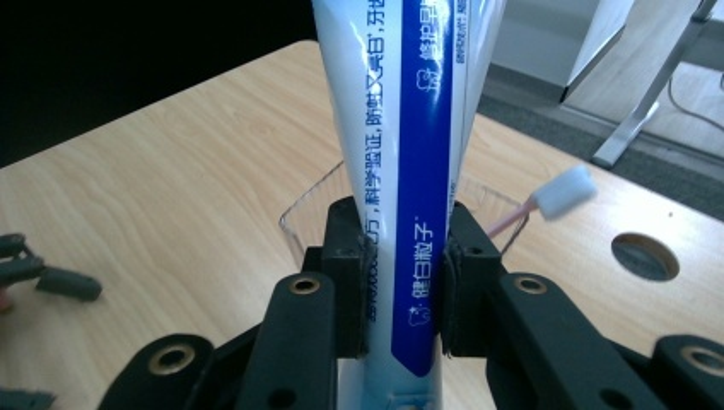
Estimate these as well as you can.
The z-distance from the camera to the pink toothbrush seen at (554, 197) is 17.5 cm.
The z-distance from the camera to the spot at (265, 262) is 31.9 cm.
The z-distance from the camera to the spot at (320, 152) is 41.6 cm.
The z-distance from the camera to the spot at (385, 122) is 7.7 cm.
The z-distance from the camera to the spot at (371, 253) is 8.3 cm.
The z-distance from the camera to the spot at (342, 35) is 7.4 cm.
